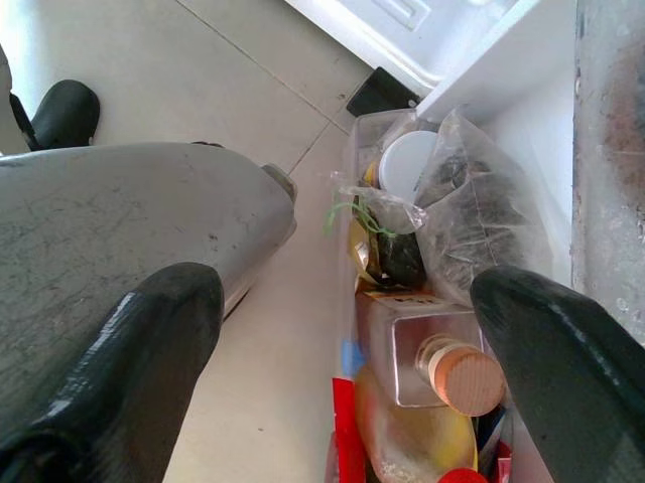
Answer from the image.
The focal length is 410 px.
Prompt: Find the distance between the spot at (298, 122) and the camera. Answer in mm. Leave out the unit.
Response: 562

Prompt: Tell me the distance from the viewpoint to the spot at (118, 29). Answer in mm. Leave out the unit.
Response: 552

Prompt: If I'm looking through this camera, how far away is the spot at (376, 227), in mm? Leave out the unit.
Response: 369

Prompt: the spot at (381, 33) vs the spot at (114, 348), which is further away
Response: spot at (381, 33)

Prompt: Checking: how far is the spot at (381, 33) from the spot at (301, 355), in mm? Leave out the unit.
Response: 435

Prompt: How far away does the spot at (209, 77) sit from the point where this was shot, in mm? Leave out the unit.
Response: 557

